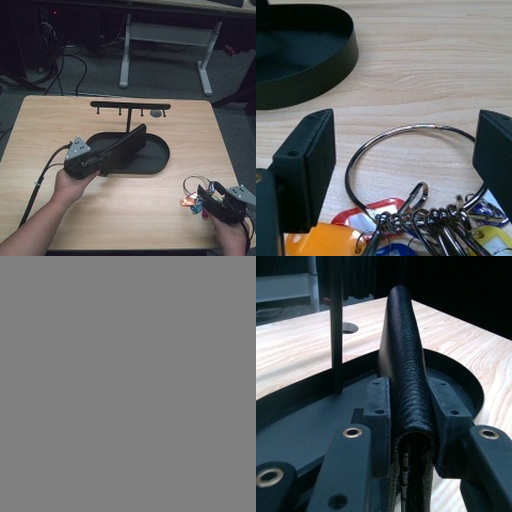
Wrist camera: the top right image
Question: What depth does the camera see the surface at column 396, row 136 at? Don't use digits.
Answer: Twenty centimetres.

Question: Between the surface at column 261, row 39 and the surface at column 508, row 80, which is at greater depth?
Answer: The surface at column 261, row 39.

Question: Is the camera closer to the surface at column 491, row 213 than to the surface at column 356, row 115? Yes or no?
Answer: Yes.

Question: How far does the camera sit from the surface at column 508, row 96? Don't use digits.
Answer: Twenty-two centimetres.

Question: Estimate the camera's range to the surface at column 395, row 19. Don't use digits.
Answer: Thirty-four centimetres.

